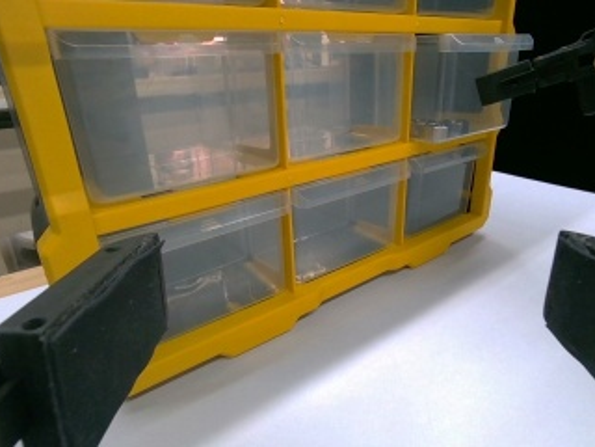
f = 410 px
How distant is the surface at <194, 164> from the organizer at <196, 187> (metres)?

0.013 meters

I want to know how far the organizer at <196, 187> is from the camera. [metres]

0.237 meters

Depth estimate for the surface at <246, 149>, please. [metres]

0.252 meters

